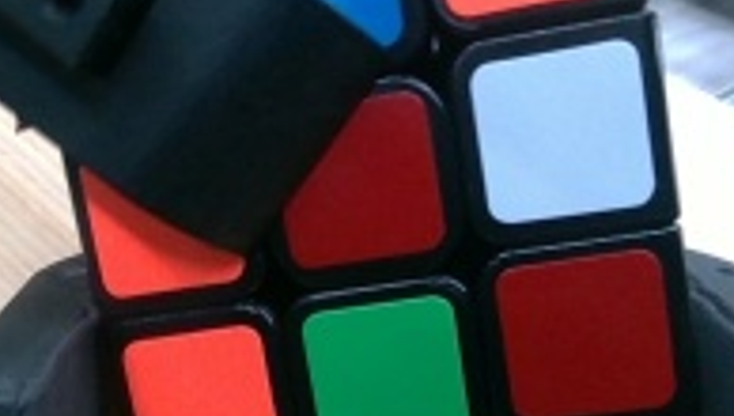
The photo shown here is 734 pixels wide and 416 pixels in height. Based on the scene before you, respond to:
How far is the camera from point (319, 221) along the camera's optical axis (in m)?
0.078

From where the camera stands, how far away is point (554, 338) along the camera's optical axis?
0.259ft

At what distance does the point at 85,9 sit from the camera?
0.062 m

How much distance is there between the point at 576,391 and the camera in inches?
3.15

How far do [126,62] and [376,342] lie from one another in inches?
1.35

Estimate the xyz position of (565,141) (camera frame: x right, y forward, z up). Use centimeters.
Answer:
(1.8, 7.8, 0.6)

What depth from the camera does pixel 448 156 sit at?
0.078m

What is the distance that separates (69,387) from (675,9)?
3289mm

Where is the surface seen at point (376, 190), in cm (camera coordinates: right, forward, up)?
(0.1, 7.8, 0.2)

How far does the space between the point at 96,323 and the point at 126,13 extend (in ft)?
0.103

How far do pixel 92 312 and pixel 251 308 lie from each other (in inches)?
0.62

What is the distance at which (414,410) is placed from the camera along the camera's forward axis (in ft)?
0.261

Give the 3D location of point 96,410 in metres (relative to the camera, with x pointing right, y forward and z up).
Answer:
(-0.026, 0.078, -0.020)

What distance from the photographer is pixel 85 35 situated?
0.062 metres

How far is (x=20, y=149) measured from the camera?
30.3 centimetres

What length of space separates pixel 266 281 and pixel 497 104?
28mm

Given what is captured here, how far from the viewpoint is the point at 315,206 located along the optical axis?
0.077m
